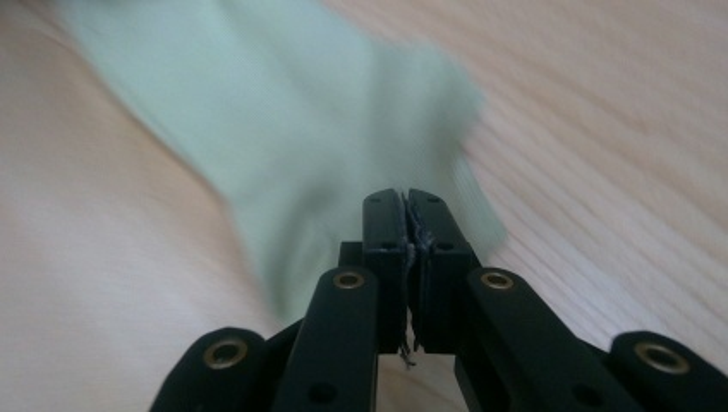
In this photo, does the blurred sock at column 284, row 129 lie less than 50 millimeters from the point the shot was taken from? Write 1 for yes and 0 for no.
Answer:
0
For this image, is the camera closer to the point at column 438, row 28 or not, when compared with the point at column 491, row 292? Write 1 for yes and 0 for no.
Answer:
0
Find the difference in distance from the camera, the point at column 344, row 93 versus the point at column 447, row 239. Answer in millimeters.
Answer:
Something like 40 millimeters.
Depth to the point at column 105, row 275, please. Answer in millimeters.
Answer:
Depth: 115 millimeters.
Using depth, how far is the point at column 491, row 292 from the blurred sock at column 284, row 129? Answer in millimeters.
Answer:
Just about 76 millimeters.
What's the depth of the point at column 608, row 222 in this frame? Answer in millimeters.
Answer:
Looks like 125 millimeters.
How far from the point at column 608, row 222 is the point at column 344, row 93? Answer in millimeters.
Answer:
I'd say 98 millimeters.
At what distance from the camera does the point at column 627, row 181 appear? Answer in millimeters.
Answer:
Maybe 130 millimeters.
